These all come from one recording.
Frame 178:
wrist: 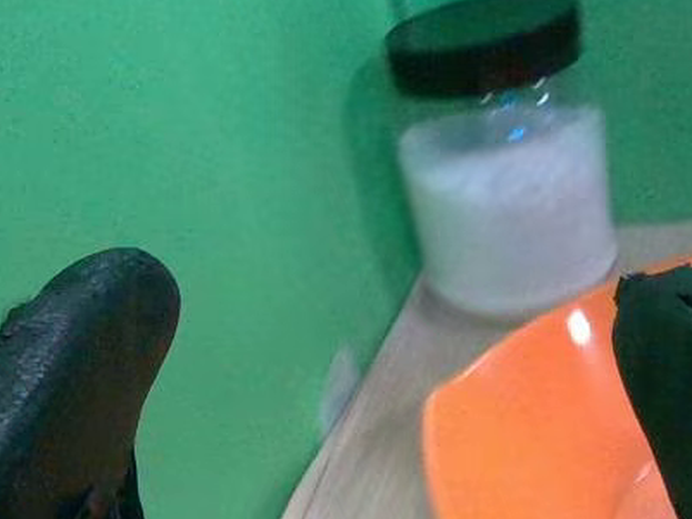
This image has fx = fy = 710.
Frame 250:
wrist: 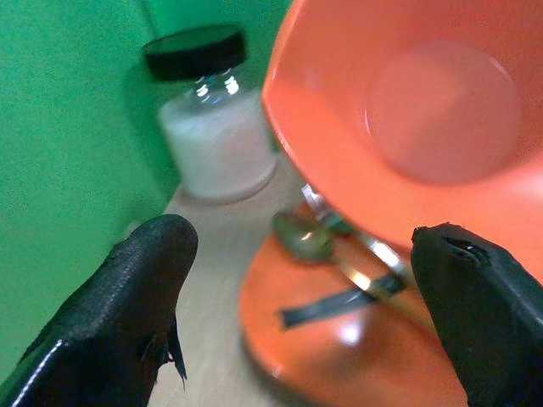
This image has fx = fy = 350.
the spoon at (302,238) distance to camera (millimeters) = 266
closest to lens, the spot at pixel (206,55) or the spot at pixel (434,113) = spot at pixel (434,113)
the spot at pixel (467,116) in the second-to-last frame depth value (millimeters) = 333
